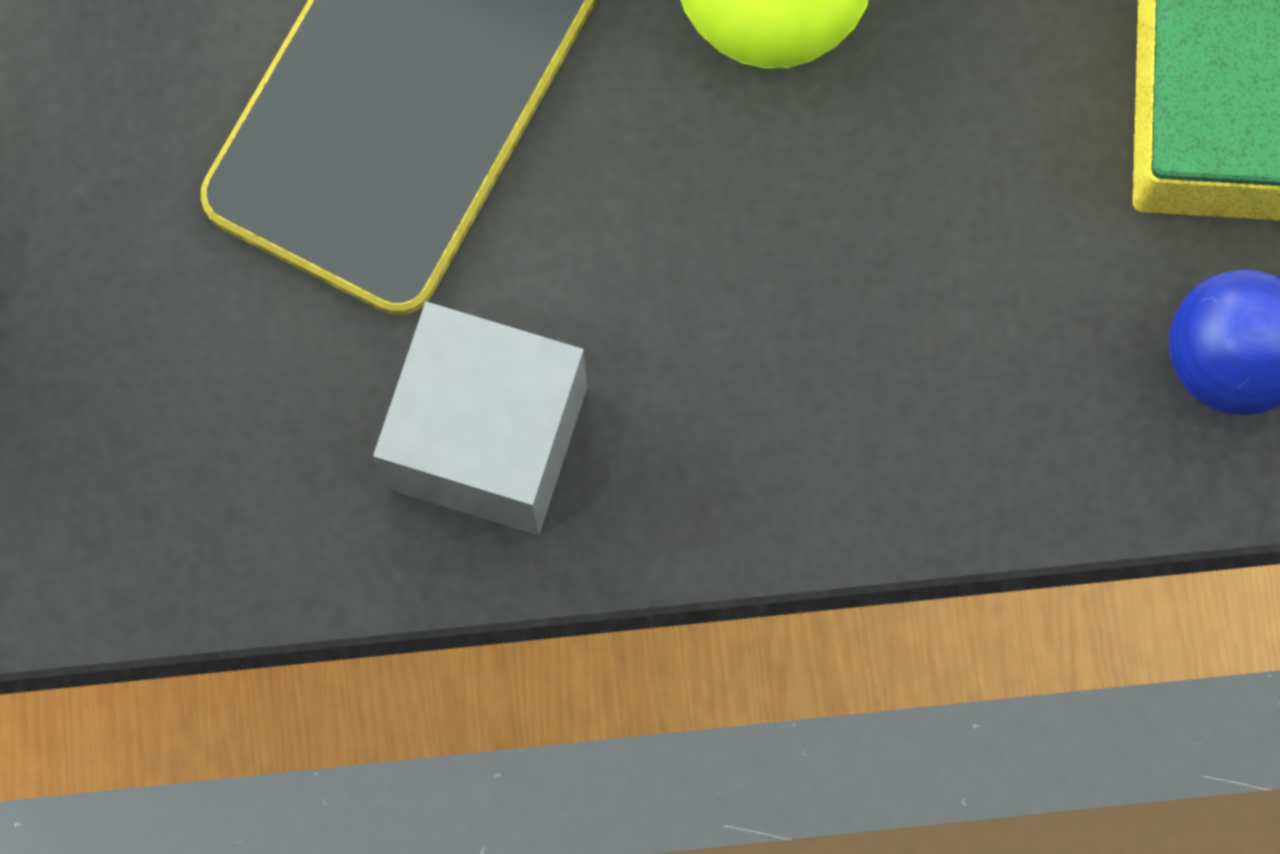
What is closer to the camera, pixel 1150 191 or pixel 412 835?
pixel 412 835

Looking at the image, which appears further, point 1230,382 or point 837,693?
point 837,693

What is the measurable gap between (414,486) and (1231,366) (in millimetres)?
239

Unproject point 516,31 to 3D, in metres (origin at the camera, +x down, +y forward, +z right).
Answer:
(-0.121, 0.891, -0.038)

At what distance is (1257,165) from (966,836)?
0.37 metres

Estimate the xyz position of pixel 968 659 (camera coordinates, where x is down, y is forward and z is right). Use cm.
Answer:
(14.3, 179.0, 20.3)

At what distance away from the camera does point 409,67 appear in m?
0.89

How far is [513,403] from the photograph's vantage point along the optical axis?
82.5 centimetres

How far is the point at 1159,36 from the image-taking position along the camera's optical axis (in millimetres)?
856

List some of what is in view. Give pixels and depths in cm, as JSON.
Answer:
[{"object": "cube", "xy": [482, 418], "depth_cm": 82.4}]

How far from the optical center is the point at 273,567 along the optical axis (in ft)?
2.83

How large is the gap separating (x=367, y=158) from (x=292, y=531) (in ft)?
0.38

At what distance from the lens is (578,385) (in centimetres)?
84.6

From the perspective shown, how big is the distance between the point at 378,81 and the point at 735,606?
19.4cm

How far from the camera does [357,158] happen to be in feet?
2.89

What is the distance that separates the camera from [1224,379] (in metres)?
0.84

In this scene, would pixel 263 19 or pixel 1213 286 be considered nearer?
pixel 1213 286

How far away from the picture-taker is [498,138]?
0.88 meters
